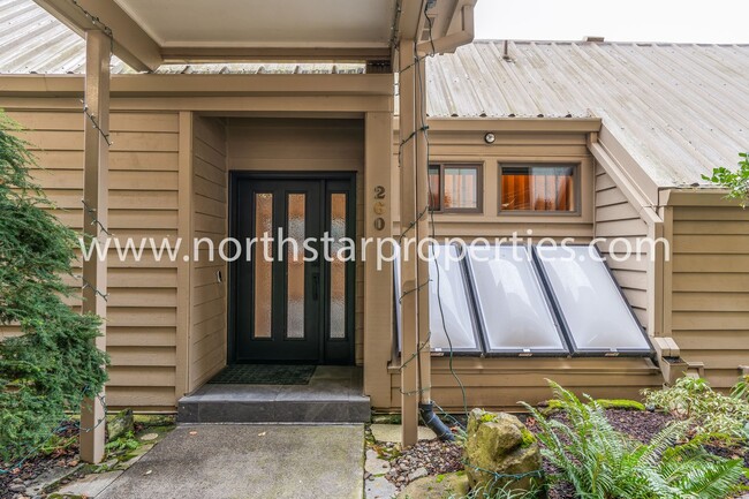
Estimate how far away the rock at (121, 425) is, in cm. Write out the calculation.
Opposite edges: (131, 410), (107, 441)
Actual size: about 28.9 cm
Size in pixels = sqrt((131 - 107)^2 + (441 - 410)^2) = 39 px
Focal length: about 390 px
Depth = focal length * actual size / size in pixels = 390 * 28.9 / 39 = 289.0 cm
